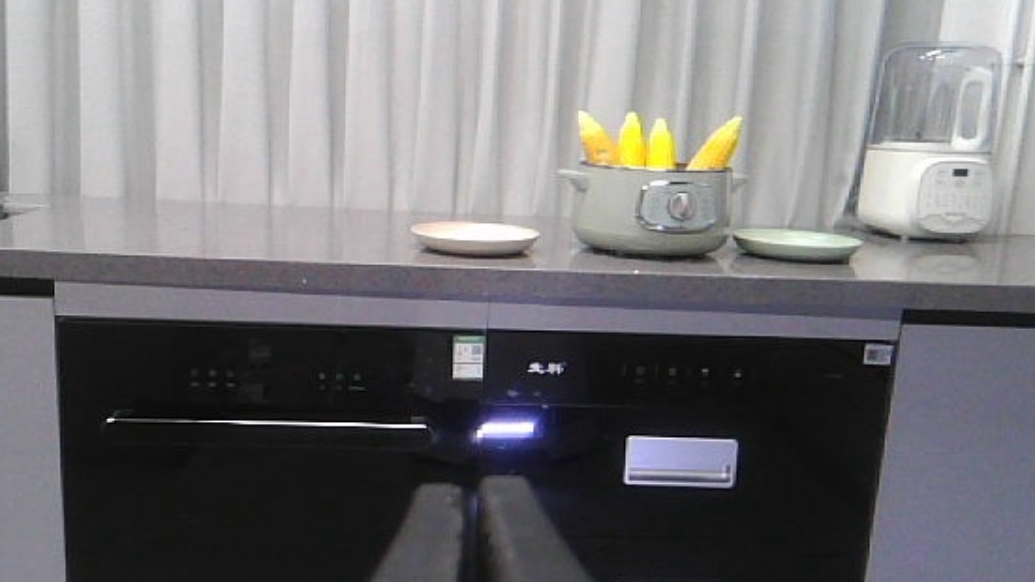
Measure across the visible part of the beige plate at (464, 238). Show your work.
True span ~ 17.5 cm
Edge pixels: (413, 236), (533, 242)
Apparent span = sqrt((533 - 413)**2 + (242 - 236)**2) = 120 px
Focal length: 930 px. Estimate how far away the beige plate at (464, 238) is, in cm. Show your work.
Distance from the camera = focal length * true span / apparent span = 930 * 17.5 / 120 = 135.6 cm
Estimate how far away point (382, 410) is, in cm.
129.7
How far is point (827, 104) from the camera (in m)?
1.851
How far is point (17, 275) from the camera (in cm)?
122.9
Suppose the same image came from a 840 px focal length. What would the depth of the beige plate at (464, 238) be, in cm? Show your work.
Distance from the camera = focal length * true span / apparent span = 840 * 17.5 / 120 = 122.5 cm
